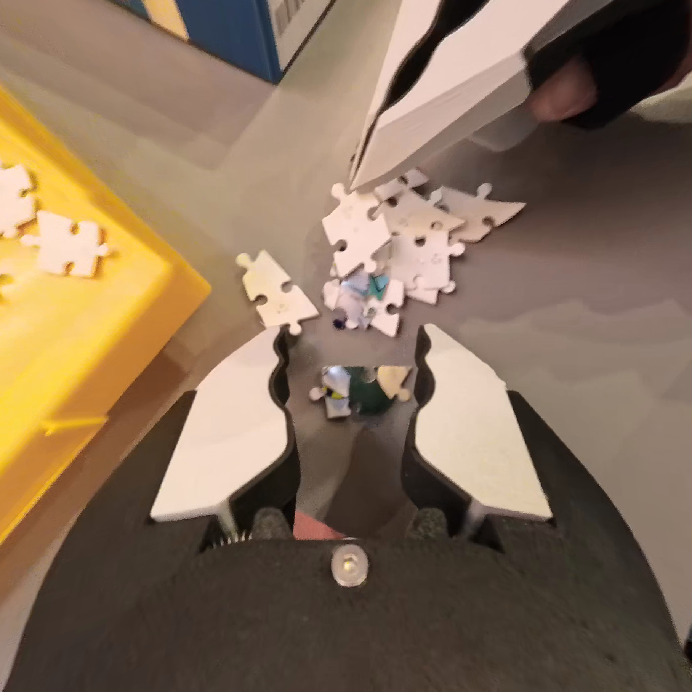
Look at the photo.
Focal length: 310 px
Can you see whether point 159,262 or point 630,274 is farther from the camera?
point 630,274
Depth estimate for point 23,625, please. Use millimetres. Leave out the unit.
131
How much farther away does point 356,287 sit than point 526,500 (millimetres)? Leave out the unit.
83
